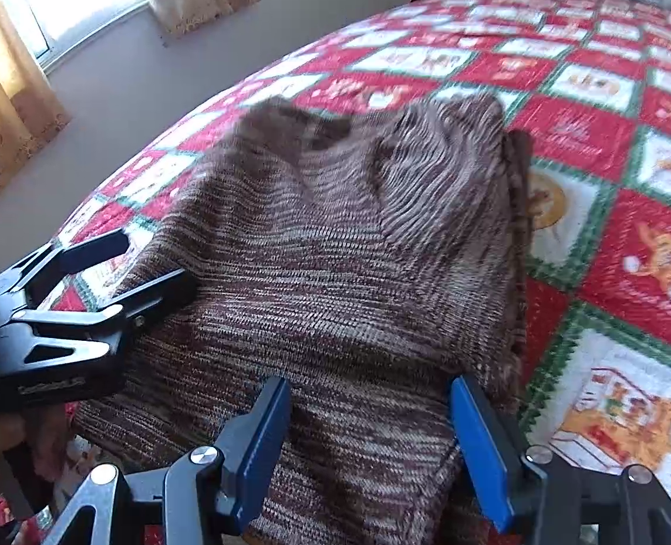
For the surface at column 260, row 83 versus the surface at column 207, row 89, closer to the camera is the surface at column 260, row 83.
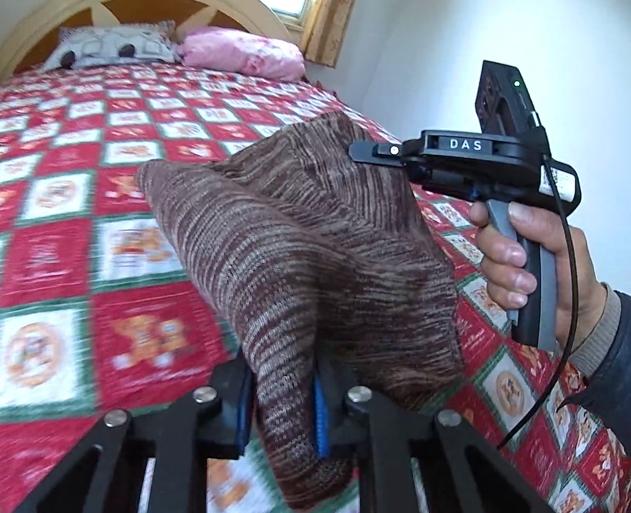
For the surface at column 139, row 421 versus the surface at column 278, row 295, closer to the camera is the surface at column 139, row 421.
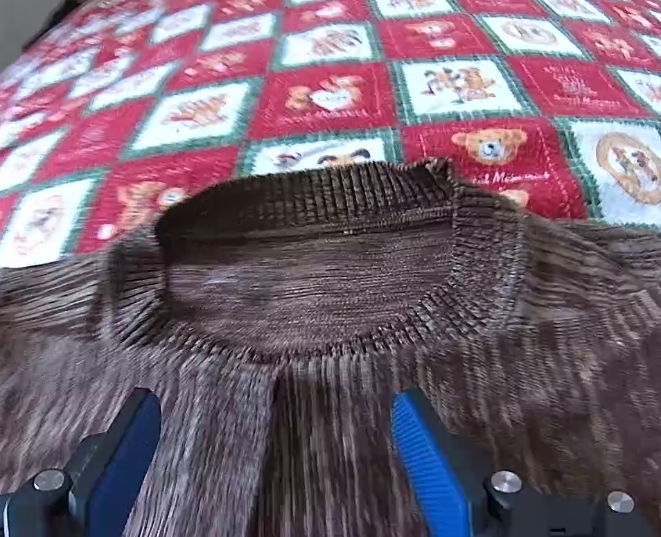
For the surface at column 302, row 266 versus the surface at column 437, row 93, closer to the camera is the surface at column 302, row 266.
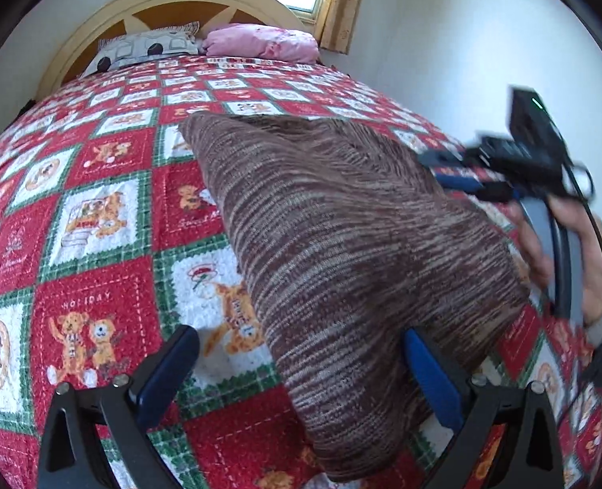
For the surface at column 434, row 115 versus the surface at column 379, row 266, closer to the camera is the surface at column 379, row 266.
